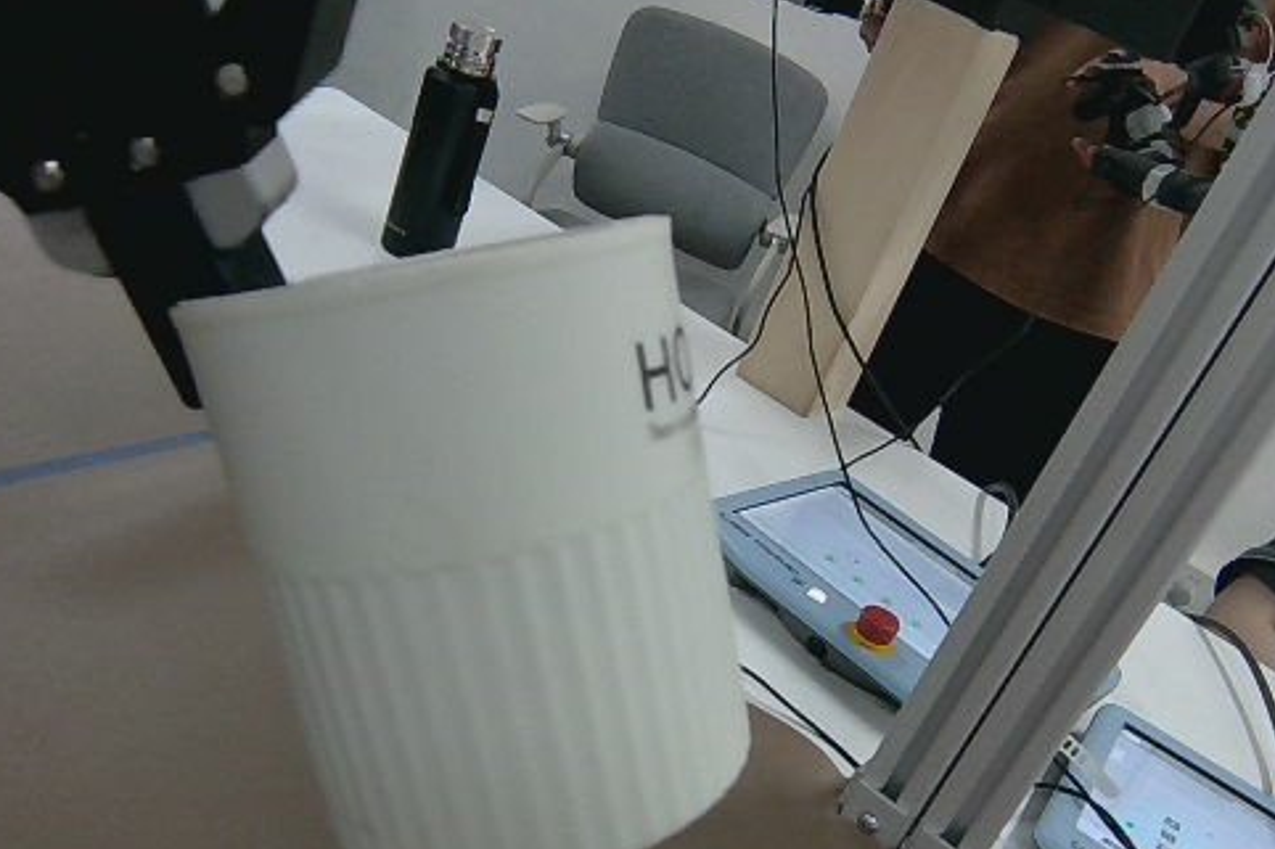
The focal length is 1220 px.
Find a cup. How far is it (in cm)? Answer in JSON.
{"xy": [458, 437], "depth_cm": 18.4}
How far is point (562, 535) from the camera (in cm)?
19.2
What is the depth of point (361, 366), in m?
0.180
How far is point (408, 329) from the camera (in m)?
0.178
